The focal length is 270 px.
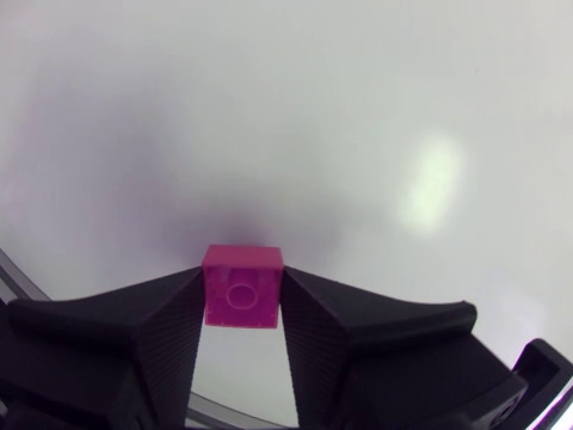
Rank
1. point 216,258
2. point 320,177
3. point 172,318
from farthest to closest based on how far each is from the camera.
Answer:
point 320,177, point 216,258, point 172,318

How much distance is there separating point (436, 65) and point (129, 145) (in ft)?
0.562

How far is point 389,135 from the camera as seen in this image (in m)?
0.121

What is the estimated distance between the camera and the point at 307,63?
0.377 feet

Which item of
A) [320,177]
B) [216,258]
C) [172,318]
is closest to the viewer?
[172,318]

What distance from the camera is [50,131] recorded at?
124 millimetres

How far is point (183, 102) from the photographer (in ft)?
0.394

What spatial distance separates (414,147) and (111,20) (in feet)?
0.622

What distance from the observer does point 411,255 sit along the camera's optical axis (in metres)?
0.132

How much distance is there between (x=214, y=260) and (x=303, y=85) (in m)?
0.088

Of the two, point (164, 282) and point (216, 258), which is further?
point (216, 258)

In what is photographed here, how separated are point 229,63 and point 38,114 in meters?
0.147

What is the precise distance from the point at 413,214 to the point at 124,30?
19.1 cm

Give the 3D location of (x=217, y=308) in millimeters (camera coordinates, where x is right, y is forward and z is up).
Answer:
(-27, 103, -39)

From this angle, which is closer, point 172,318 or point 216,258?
point 172,318

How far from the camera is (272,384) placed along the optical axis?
155 millimetres

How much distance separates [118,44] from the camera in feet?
0.369

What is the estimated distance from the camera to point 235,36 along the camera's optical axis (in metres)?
0.112

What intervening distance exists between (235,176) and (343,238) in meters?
0.060

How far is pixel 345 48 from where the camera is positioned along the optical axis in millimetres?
112

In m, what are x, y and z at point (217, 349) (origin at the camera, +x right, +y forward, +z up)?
(-0.040, 0.150, -0.084)

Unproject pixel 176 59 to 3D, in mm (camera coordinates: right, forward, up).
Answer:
(-55, 115, 81)

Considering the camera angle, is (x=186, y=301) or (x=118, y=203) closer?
(x=186, y=301)
